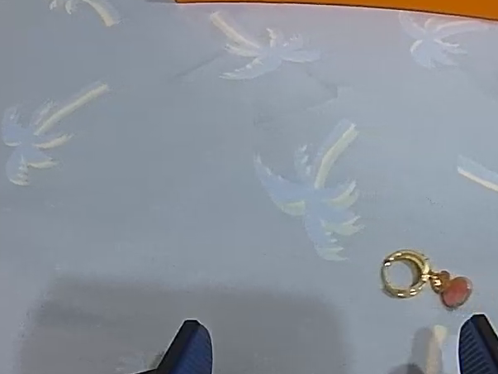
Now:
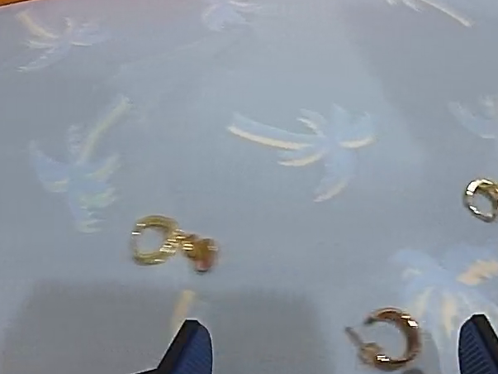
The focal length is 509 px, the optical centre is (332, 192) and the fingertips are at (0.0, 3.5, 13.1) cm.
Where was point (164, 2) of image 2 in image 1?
[365, 29]
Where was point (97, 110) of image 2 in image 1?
[322, 132]
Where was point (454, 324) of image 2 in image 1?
out of view
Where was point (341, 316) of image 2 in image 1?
out of view
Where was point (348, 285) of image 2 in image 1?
out of view
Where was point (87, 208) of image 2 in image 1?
[330, 234]
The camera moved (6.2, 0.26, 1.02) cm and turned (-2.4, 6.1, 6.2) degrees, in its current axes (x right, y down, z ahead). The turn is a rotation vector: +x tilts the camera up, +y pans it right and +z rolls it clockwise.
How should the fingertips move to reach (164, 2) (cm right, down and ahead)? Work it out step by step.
Same point in image 1: (365, 29)
Lens distortion: too large to triangulate
Depth ≈ 21.5 cm
Right of the camera ≈ -7.8 cm
Down from the camera ≈ -8.7 cm
From the fingertips = (right, down, depth) - fingertips = (-7.8, -8.7, 21.5) - (0.0, 3.5, 13.1) = (-7.8, -12.2, 8.4) cm
Between the fingers? no
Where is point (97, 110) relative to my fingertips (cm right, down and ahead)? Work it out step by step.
Same point in image 1: (322, 132)
Lens distortion: too large to triangulate
Depth ≈ 17.4 cm
Right of the camera ≈ -8.8 cm
Down from the camera ≈ -3.0 cm
From the fingertips = (right, down, depth) - fingertips = (-8.8, -3.0, 17.4) - (0.0, 3.5, 13.1) = (-8.8, -6.5, 4.3) cm
Between the fingers? no
